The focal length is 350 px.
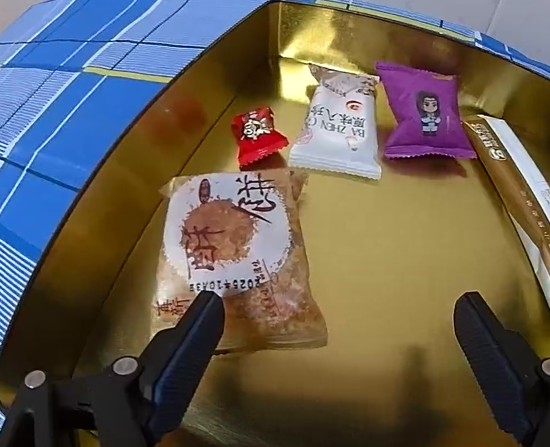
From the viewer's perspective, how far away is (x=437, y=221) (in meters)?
0.171

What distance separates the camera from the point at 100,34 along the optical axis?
0.294 metres

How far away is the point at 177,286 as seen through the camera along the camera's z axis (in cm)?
13.7

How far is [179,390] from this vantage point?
0.081 meters

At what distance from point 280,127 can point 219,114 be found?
4.0 centimetres

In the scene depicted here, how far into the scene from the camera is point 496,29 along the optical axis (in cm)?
28.8

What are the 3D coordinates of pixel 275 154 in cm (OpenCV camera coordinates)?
(0.0, -3.9, 19.4)

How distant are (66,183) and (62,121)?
0.226 ft

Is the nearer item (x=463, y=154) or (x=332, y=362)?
(x=332, y=362)

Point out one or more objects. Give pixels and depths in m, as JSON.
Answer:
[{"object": "shallow gold metal tray", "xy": [398, 257], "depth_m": 0.161}, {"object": "small red candy", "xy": [257, 137], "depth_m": 0.185}, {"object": "brown cake packet", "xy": [233, 257], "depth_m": 0.140}, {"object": "long gold-and-white sachet", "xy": [539, 222], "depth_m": 0.143}]

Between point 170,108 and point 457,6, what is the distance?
0.331 metres

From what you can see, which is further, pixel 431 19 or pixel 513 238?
pixel 431 19

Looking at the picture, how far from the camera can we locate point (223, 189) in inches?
6.06

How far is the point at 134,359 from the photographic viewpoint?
8.3 centimetres

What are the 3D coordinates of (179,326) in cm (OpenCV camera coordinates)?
(-2.8, 3.0, 9.6)

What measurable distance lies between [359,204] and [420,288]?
55mm

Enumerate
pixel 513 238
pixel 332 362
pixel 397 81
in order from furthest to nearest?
pixel 397 81
pixel 513 238
pixel 332 362

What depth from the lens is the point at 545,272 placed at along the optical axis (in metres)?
0.132
